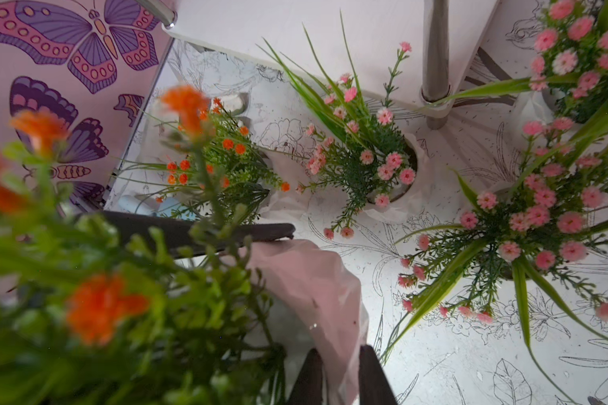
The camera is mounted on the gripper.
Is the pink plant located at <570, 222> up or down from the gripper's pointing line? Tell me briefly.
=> You'd move up.
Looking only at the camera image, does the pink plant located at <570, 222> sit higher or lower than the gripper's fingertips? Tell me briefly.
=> In the camera image, the pink plant located at <570, 222> appears higher than the gripper's fingertips.
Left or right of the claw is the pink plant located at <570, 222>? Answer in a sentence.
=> Relative to the end effector, the pink plant located at <570, 222> falls on the right.
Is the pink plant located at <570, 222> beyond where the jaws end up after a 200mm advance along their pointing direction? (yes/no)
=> No.
